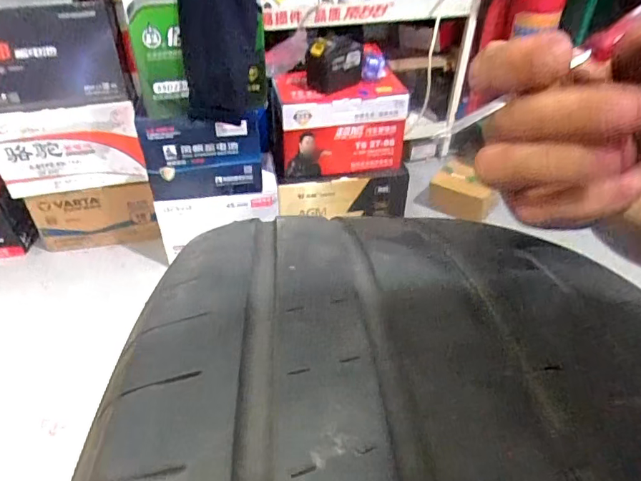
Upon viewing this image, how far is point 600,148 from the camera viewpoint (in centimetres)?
16.6

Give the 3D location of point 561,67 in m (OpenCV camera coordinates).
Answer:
(0.085, -0.061, 0.172)

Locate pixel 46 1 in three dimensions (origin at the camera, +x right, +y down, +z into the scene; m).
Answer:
(-0.450, -0.393, 0.768)

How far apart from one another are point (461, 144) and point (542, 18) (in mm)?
428

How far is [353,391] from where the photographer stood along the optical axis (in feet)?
0.469

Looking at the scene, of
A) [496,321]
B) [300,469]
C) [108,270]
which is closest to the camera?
[300,469]

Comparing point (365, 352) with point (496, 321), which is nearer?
point (365, 352)

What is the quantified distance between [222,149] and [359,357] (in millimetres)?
877

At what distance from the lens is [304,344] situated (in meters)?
0.159

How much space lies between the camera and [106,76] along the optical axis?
2.950ft

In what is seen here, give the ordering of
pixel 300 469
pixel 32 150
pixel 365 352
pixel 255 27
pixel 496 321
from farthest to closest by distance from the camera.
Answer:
1. pixel 32 150
2. pixel 255 27
3. pixel 496 321
4. pixel 365 352
5. pixel 300 469

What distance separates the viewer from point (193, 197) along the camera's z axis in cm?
103.2

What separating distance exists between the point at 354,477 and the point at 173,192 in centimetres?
96.5

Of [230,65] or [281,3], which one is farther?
[281,3]

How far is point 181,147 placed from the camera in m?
0.944

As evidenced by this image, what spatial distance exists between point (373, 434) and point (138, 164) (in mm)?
1053

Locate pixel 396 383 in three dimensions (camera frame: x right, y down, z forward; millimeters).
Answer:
(23, 43, 147)

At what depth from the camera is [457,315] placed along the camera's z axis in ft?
0.590

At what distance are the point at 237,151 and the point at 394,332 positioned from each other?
2.868 ft

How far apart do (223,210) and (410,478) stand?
991mm

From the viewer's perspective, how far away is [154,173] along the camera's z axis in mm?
975

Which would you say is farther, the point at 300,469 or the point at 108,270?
the point at 108,270

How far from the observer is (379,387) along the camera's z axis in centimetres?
14.5
